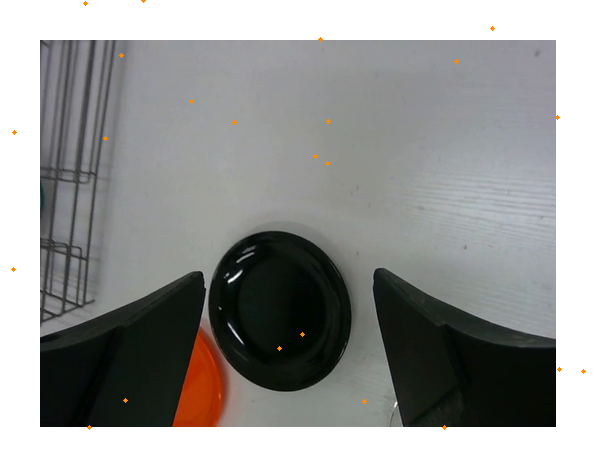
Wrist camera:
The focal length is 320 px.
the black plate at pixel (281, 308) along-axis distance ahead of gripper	62 millimeters
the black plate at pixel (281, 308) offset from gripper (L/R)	left 12 millimeters
